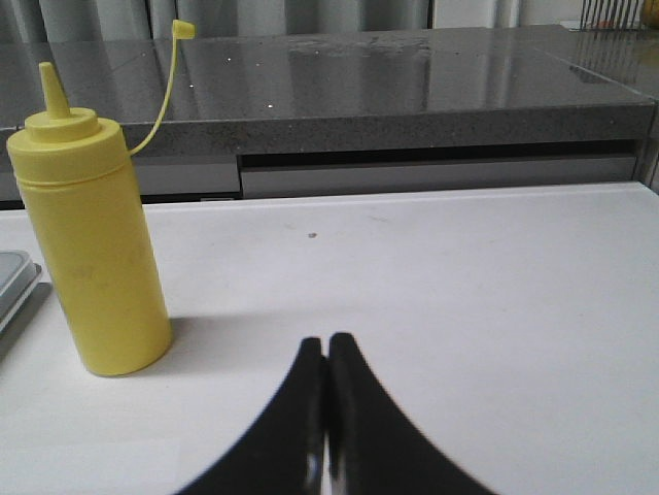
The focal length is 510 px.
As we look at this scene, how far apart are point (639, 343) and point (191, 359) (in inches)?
12.35

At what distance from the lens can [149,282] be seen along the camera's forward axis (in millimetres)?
338

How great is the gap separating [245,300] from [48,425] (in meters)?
0.160

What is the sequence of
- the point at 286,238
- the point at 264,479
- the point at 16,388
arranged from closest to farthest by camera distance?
the point at 264,479 → the point at 16,388 → the point at 286,238

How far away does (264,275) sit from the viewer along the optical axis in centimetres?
45.1

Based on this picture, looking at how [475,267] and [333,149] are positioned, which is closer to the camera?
[475,267]

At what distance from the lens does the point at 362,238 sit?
50.2cm

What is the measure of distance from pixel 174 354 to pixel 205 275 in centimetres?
10.2

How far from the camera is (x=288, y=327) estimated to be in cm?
38.7

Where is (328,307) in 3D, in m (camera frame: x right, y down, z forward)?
(0.002, 0.058, 0.407)

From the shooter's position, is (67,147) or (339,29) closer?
(67,147)

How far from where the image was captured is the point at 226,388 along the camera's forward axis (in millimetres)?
335

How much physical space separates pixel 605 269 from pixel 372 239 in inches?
8.06

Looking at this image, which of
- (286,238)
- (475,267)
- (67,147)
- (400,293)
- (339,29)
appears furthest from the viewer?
(339,29)

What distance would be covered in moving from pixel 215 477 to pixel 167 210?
53.7 cm

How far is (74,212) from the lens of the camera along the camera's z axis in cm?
28.6

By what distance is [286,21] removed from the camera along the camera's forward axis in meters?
1.086

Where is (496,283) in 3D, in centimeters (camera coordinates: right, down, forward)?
(14.3, 4.0, 42.6)

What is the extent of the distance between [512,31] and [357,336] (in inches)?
33.63

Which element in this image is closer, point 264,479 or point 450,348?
point 264,479

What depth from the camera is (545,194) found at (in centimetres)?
57.0

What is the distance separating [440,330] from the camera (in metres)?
0.377

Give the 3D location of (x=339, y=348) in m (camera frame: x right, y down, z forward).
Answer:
(0.003, 0.024, 0.106)
